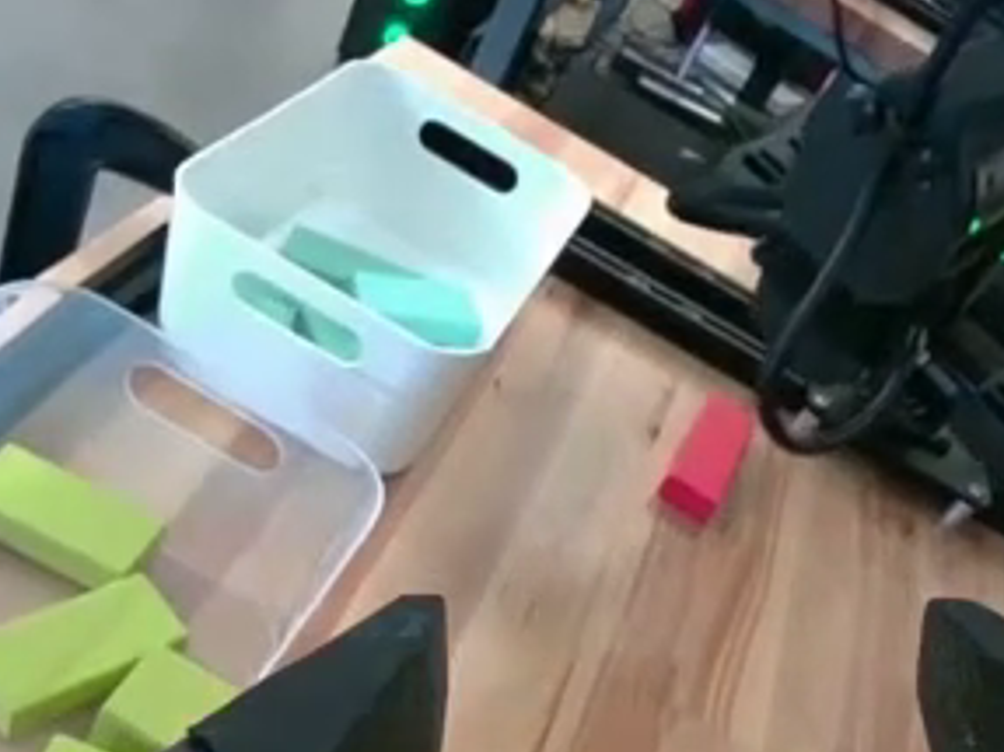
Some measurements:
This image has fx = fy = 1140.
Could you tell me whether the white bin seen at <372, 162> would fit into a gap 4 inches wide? no
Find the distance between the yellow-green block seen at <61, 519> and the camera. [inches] Around 14.7 inches.
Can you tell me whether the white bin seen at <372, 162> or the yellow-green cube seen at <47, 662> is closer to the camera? The yellow-green cube, by the look of it.
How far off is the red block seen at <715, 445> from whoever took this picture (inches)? Approximately 23.1 inches.
